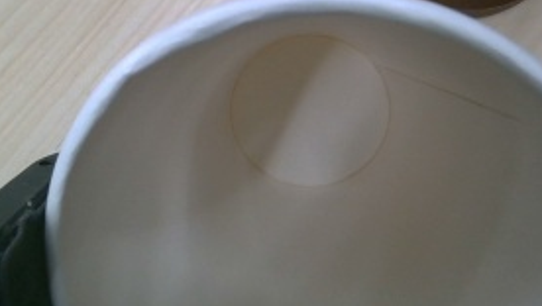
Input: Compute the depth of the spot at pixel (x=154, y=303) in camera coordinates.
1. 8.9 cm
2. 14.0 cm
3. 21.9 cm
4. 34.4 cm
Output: 1
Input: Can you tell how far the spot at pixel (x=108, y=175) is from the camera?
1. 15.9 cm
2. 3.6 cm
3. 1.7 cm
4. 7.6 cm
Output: 4
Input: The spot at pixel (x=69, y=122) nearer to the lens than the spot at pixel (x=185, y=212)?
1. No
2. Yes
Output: 1
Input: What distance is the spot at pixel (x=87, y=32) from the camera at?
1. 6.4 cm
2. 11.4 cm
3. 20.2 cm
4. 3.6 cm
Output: 3
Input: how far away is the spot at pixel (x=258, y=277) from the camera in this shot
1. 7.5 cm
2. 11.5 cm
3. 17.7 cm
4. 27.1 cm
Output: 2
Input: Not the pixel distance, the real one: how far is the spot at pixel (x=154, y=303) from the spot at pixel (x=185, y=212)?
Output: 2.5 cm
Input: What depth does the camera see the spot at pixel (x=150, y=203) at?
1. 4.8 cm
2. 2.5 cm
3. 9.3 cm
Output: 3
